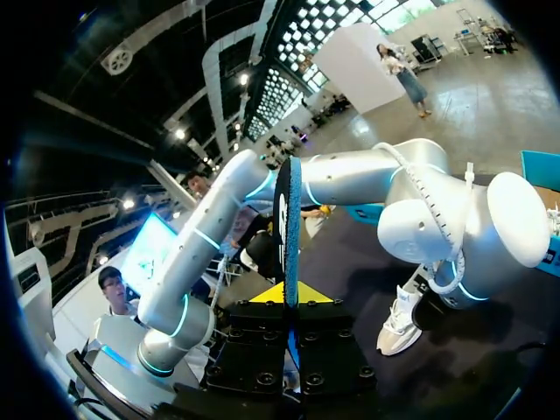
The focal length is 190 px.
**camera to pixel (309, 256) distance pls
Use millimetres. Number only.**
983

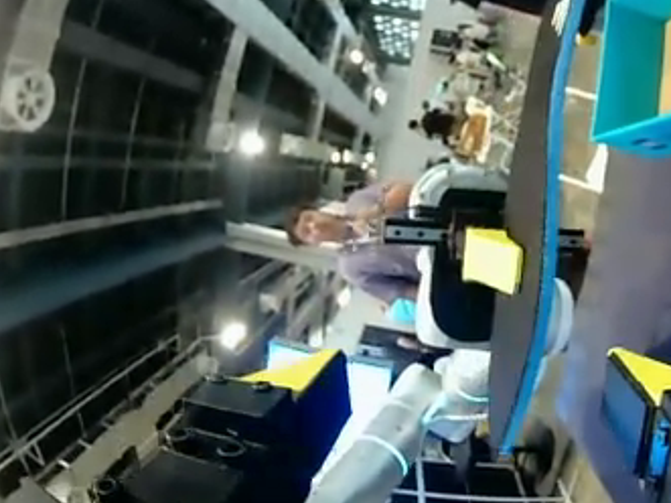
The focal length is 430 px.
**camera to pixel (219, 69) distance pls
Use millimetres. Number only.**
6449

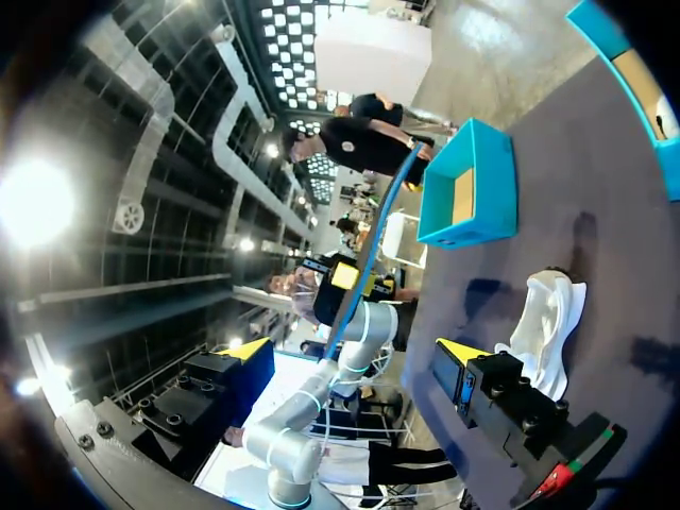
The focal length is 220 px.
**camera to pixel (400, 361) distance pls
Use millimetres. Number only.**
3103

